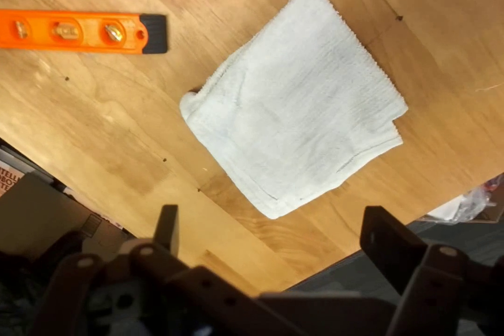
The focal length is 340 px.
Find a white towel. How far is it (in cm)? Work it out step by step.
Pixel: (291, 112)
Opposite edges: (222, 167), (368, 54)
Size in the image = √((368 − 222)² + (167 − 54)²) = 185 px
Real size ≈ 20.9 cm
Distance = focal length × real size ÷ size in the image = 340 × 20.9 ÷ 185 = 38.4 cm
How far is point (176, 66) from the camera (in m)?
0.402
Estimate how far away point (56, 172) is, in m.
0.516
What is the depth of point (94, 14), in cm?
37.3
